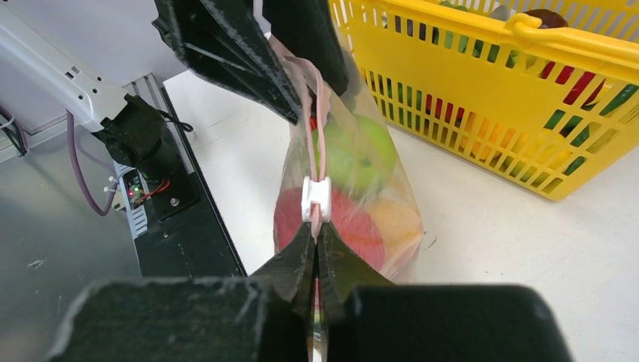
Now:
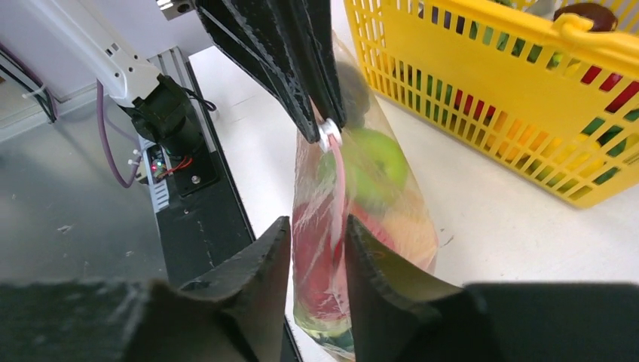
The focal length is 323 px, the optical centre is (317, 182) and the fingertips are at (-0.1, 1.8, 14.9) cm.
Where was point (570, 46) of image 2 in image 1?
[523, 43]
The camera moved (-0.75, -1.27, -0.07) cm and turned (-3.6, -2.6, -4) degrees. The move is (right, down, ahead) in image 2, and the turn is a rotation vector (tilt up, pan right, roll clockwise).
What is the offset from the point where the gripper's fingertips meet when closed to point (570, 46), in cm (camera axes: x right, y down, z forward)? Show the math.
Match in image 1: (523, 43)
Lens distortion: small
Without the rotation = (523, 43) rotated by (3.6, 2.6, 4) degrees = (561, 30)
Shift in y = 30 - 46 = -16 px
Pixels from centre = 30 - 182 = -152 px
Depth = (focal length * move down - pixels from centre * move ahead) / shift = (323 * (-1.27) - (-152) * (-0.07)) / (-16) = (-410.21 - 10.64) / (-16) = -420.85 / (-16) = 26.3 cm
Right of the camera ≈ 21.0 cm
Down from the camera ≈ -11.3 cm
Offset = (right, down, depth) - fingertips = (21.0, -11.3, 26.3) - (-0.1, 1.8, 14.9) = (21.1, -13.1, 11.4) cm
Would the fingertips close on that exact spot? no
